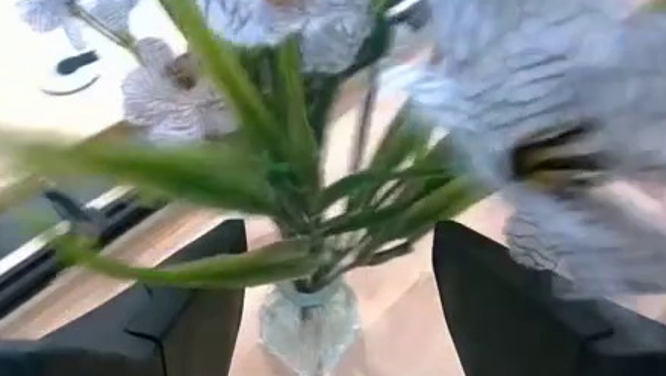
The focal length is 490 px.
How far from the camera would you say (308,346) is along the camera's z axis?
317 millimetres

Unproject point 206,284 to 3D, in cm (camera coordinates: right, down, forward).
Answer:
(-1.9, 1.5, 7.5)

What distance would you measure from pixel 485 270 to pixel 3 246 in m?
0.403

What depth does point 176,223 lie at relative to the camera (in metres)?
0.398

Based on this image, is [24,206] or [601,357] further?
[24,206]

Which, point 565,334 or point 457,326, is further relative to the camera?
point 457,326

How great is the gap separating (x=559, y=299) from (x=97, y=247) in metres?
0.373

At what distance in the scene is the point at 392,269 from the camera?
0.383 m

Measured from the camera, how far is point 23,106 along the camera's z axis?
46.5 centimetres

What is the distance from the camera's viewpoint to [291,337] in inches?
12.54

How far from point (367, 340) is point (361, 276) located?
0.154 feet

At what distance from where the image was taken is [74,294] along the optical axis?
36.3 centimetres

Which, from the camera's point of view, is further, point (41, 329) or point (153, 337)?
point (41, 329)

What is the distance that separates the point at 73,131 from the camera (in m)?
0.450

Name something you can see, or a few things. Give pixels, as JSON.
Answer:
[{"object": "green stems", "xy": [314, 211]}]

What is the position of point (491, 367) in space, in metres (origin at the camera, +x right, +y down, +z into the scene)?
(0.026, 0.030, 0.085)

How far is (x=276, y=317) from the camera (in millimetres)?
316

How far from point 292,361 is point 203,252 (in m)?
0.268
